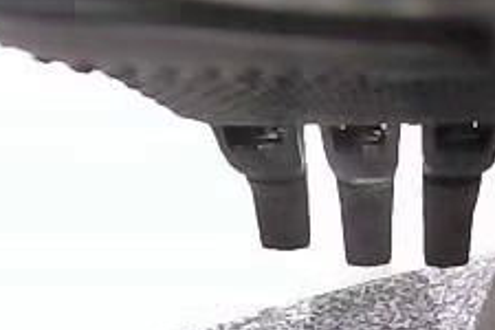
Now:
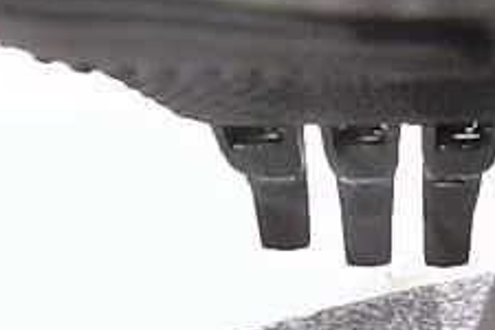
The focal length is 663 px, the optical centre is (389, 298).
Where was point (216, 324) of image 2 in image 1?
[196, 315]
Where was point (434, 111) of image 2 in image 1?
on the gripper
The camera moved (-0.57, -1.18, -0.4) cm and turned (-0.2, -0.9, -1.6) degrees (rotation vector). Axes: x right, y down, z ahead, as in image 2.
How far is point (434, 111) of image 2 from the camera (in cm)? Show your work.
Match in image 1: it moves with the camera, so can't triangulate
Estimated depth ≈ 7.6 cm
